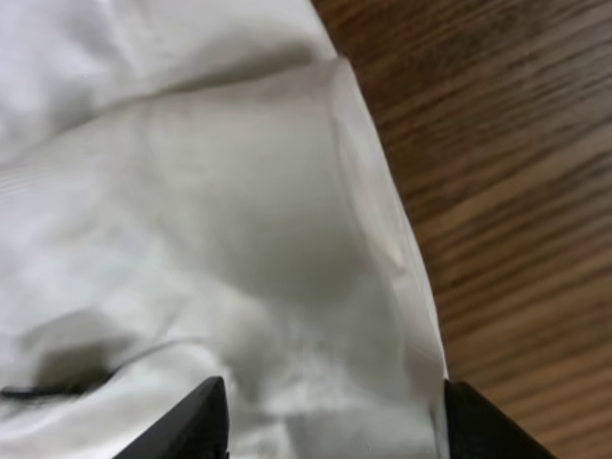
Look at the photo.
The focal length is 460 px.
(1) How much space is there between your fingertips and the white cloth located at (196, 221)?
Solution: 4.7 centimetres
